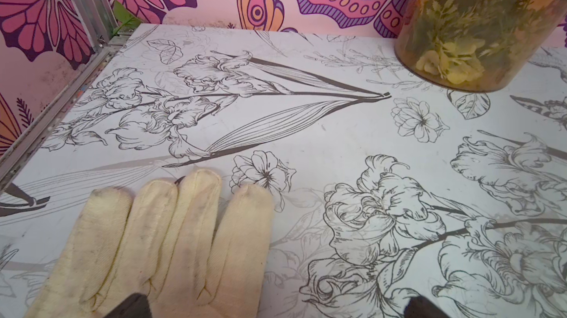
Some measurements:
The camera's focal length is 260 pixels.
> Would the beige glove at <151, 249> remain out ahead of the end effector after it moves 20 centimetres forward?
No
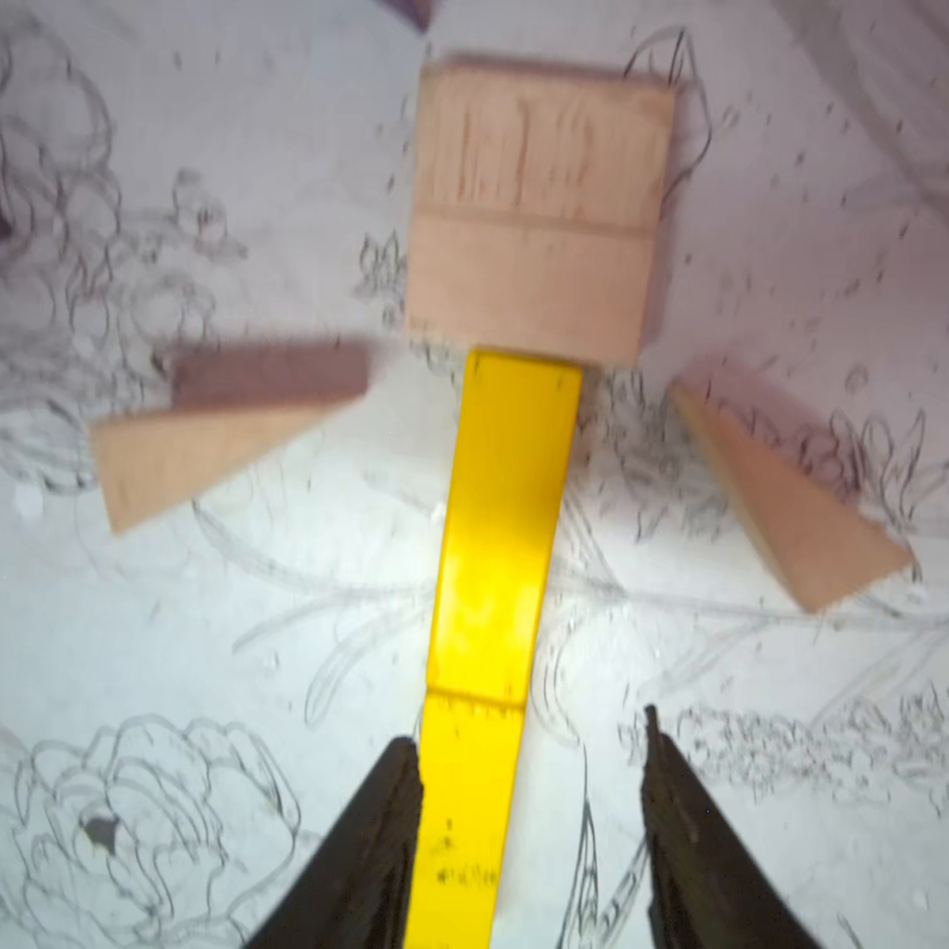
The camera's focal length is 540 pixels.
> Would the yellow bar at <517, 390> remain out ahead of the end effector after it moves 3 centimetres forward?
Yes
